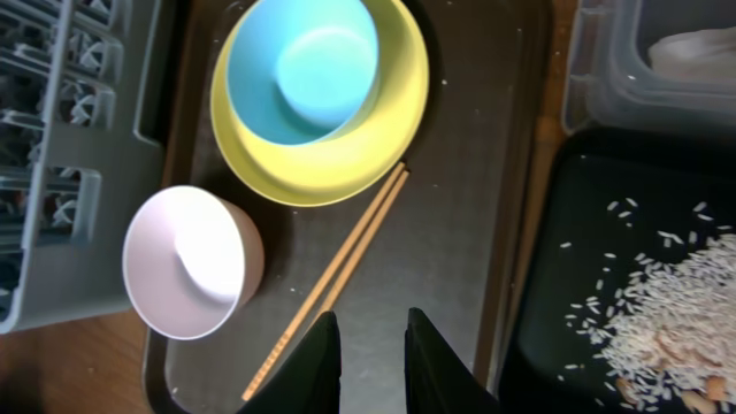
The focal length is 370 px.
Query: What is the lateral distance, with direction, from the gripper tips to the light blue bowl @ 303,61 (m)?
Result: Roughly 0.053 m to the left.
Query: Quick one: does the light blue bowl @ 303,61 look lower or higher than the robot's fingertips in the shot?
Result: The light blue bowl @ 303,61 is higher in the shot.
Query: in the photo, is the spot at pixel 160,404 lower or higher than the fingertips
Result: In the photo, the spot at pixel 160,404 appears lower than the fingertips.
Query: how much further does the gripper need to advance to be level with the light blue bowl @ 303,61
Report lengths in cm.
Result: 26.0 cm forward.
